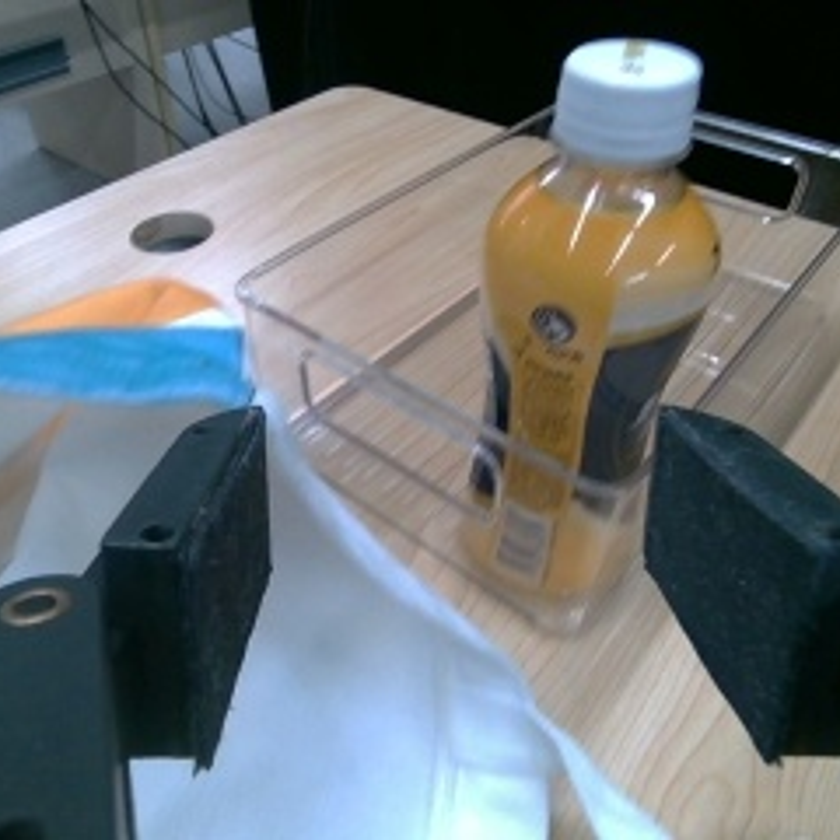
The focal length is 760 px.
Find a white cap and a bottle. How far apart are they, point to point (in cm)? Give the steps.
White cap: pixel (631, 78), depth ≈ 15.8 cm
Bottle: pixel (600, 236), depth ≈ 17.5 cm
Offset across the image ≈ 2.9 cm
Depth offset = 17.5 − 15.8 = 1.7 cm
Distance = √(offset across the image² + depth offset²) = √(2.9² + 1.7²) = 3.4 cm
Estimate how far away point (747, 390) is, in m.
0.342
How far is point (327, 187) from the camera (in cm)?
49.6
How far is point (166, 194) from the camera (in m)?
0.495
